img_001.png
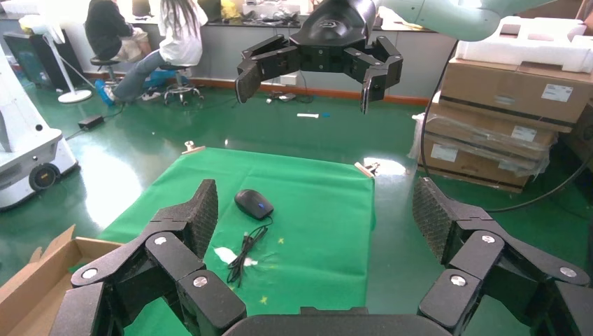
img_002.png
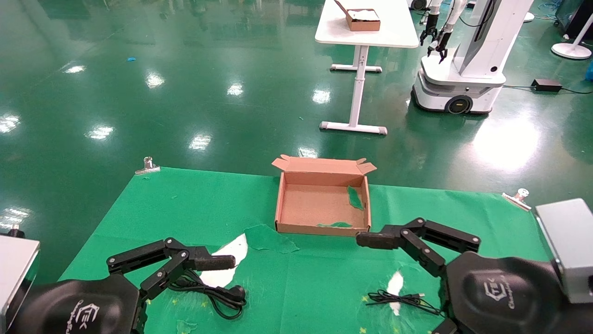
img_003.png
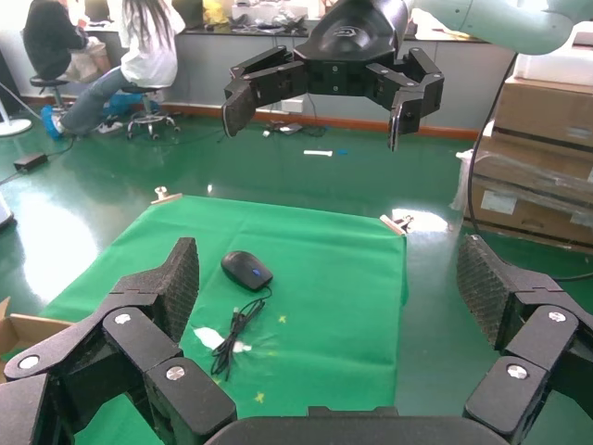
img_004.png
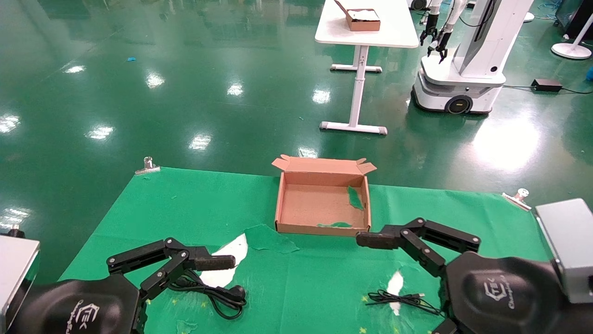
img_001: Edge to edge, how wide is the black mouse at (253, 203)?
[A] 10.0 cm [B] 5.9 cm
B
